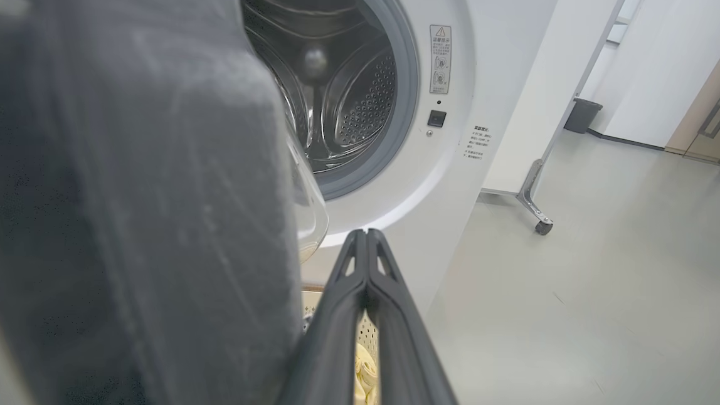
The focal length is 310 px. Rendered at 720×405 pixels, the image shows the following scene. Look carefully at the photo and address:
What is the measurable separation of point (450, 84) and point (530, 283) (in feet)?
2.413

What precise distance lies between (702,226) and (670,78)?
1862 mm

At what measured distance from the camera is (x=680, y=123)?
2.672m

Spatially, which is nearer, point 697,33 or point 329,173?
point 329,173

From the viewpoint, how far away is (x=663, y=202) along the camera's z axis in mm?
1643

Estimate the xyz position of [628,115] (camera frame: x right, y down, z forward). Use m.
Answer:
(2.476, -0.807, 2.704)

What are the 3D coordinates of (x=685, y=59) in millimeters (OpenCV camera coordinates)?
(2780, -1223, 2398)

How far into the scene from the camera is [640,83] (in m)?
2.557

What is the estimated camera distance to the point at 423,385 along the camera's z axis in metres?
0.057

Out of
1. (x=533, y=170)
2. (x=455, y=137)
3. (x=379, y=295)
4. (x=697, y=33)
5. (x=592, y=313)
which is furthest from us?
(x=697, y=33)

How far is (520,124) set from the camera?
3.608 feet

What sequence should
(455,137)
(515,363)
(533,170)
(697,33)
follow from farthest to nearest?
(697,33)
(533,170)
(515,363)
(455,137)

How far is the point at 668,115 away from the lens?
104.50 inches

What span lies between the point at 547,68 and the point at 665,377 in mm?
921

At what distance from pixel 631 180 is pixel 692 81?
161.6cm

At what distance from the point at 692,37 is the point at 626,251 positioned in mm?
2609

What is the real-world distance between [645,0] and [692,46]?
1.804 ft

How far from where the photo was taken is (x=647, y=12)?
2.372 metres

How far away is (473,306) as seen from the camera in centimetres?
77.2

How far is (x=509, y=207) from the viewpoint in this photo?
1285 mm

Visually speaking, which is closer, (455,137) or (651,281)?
(455,137)

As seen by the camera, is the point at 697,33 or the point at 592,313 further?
the point at 697,33

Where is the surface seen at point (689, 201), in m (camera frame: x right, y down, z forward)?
(1.982, -0.004, 1.737)
